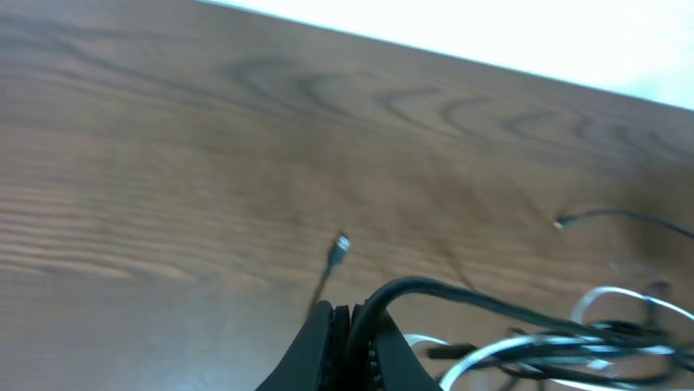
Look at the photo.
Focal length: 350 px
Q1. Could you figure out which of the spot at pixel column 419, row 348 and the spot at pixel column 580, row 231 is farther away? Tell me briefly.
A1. It would be the spot at pixel column 580, row 231.

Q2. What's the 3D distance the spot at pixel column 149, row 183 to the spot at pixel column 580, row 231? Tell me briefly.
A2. Straight line: 573mm.

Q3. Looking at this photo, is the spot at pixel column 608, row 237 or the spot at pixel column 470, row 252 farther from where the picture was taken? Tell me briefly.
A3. Probably the spot at pixel column 608, row 237.

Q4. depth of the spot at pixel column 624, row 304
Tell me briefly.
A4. That's 494mm.

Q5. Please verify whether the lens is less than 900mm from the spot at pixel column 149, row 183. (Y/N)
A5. Y

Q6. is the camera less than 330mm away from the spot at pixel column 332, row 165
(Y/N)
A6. N

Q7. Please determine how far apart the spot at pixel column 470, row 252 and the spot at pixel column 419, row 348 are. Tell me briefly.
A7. approx 136mm

